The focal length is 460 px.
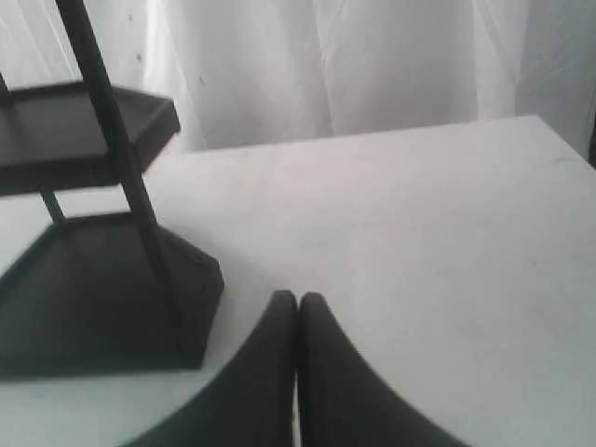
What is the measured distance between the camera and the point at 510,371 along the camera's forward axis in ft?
1.04

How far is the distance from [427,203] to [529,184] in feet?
0.37

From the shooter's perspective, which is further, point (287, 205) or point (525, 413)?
point (287, 205)

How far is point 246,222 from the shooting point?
0.56 m

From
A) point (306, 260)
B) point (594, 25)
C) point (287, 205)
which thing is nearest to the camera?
point (306, 260)

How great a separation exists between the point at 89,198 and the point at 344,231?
1.377 feet

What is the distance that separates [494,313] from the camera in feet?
1.19

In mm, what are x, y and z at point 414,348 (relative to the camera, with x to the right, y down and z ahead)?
(89, 109, 347)

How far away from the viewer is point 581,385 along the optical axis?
0.976ft

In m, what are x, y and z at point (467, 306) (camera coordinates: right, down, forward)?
(0.138, 0.083, 0.374)

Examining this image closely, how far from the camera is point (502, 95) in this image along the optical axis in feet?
2.43

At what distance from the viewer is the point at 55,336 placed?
0.42 m

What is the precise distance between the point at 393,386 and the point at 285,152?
0.46 meters

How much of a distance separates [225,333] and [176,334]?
0.140ft

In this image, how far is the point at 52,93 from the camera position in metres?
0.47

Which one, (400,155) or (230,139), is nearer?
(400,155)

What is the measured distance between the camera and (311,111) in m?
0.81

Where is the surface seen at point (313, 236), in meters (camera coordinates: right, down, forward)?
(0.018, 0.035, 0.502)

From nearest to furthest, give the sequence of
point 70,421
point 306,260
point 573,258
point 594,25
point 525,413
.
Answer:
point 525,413, point 70,421, point 573,258, point 306,260, point 594,25

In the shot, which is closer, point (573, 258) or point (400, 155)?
point (573, 258)

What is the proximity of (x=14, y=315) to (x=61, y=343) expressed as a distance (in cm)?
8.8

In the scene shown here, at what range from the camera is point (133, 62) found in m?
0.79

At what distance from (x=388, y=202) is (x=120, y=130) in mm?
334
